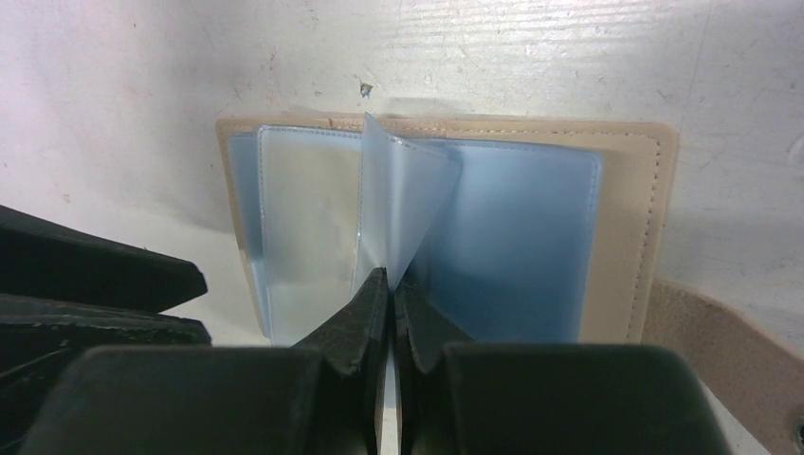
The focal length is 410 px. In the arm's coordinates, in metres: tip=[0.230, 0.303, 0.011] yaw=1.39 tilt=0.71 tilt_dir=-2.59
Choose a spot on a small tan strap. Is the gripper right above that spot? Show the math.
Small tan strap: pixel (749, 369)
Going straight down, the gripper lands at: (397, 271)
Error right in the picture ≈ 0.105 m
Error up in the picture ≈ -0.002 m
Picture right, in the arm's axes = (cos(yaw), sin(yaw)) = (cos(1.39), sin(1.39)) = (0.180, 0.984)
Picture up, in the arm's axes = (-sin(yaw), cos(yaw)) = (-0.984, 0.180)
Move = error right × picture right + error up × picture up = 0.105 × (0.180, 0.984) + (-0.002) × (-0.984, 0.180) = (0.021, 0.103) m
Goal = tip + move = (0.230, 0.303) + (0.021, 0.103) = (0.251, 0.406) m
Distance to move = √(0.021² + 0.103²) = 0.105 m
Lined up (within 0.02 m)? 0.105 ≥ 0.02, so no
